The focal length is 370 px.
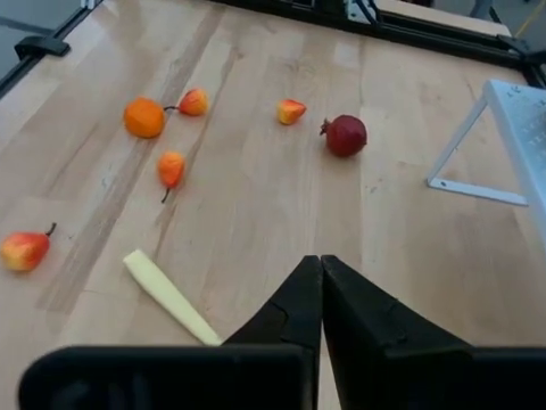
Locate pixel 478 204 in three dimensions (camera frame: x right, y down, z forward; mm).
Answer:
(243, -1, 427)

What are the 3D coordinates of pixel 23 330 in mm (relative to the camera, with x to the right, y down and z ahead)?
(-187, 94, 278)

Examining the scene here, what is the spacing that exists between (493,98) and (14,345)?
0.439 metres

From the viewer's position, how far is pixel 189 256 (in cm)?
33.5

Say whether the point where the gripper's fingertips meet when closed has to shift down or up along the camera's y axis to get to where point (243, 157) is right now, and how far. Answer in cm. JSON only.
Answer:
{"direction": "up", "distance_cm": 7.3}

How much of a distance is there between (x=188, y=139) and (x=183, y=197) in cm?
8.5

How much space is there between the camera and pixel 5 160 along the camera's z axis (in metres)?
0.372

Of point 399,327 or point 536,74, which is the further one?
point 536,74

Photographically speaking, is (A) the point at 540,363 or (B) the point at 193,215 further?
(B) the point at 193,215

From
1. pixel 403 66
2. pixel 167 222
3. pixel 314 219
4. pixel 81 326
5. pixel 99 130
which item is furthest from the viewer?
pixel 403 66

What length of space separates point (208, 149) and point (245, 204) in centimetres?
8.6

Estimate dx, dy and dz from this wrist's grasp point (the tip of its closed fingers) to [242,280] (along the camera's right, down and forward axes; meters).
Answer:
(-0.040, 0.048, 0.219)

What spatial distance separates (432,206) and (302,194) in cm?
15.2

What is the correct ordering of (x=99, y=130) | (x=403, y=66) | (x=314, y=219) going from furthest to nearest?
(x=403, y=66) → (x=99, y=130) → (x=314, y=219)

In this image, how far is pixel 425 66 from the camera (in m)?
0.608

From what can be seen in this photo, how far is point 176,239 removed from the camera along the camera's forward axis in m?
0.344

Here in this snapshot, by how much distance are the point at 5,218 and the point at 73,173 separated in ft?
0.233

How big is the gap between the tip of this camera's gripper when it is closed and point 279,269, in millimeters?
235

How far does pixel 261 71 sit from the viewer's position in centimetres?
53.2

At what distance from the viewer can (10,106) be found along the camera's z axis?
0.417 metres

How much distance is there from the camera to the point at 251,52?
1.833 ft

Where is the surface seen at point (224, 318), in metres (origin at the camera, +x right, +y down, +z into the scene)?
(-0.040, 0.093, 0.304)

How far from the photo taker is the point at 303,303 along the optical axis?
7.3 cm

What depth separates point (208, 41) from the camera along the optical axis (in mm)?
559

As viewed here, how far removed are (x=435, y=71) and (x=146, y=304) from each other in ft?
1.864

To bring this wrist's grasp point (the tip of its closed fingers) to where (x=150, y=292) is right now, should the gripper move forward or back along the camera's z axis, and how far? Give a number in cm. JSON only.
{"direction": "forward", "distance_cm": 19.2}

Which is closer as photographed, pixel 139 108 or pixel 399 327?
pixel 399 327
